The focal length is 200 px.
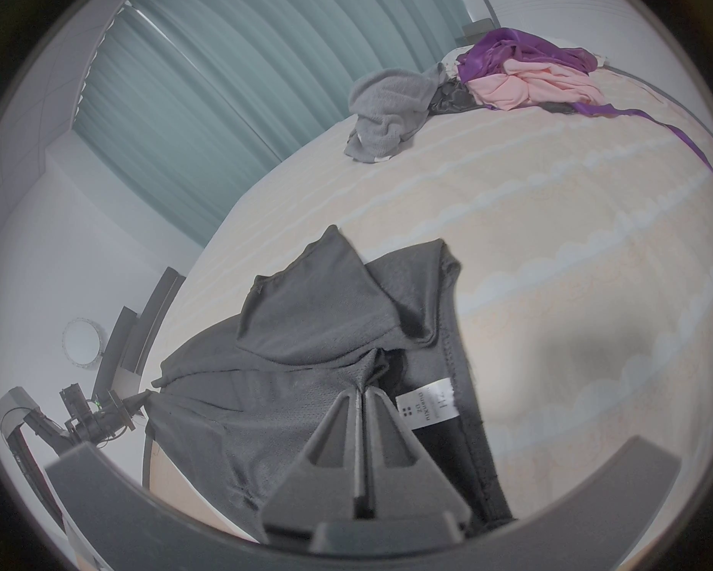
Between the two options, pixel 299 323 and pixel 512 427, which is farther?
pixel 299 323

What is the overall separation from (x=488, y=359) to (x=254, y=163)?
1.911m

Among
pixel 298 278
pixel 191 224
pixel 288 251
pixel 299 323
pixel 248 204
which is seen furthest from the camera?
pixel 191 224

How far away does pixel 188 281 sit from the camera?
2.433 ft

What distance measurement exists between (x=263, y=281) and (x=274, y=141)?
159.1 centimetres

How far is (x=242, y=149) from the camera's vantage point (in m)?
1.279

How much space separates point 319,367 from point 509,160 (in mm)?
253

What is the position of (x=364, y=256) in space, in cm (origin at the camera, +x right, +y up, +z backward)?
(0.7, 2.6, -17.8)

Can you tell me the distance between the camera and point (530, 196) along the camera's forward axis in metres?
0.117

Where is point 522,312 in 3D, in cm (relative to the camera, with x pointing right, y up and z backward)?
(9.0, -1.4, -8.8)

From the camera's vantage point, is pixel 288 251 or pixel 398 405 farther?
pixel 288 251

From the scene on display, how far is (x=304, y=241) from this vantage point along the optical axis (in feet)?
0.843

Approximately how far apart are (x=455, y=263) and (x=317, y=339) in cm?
10.2

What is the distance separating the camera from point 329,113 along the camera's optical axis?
1106 millimetres

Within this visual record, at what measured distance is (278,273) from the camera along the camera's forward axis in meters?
0.228

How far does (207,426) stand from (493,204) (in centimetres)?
35.0

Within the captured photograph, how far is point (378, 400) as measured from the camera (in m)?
0.079

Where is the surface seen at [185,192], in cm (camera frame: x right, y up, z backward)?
(-179.0, 97.9, -155.8)

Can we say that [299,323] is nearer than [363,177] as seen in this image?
Yes

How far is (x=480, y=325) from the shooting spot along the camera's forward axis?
0.098m

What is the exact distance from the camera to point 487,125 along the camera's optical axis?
0.651 feet

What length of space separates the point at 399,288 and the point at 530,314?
0.080 meters

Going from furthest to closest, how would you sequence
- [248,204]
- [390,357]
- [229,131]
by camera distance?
1. [229,131]
2. [248,204]
3. [390,357]
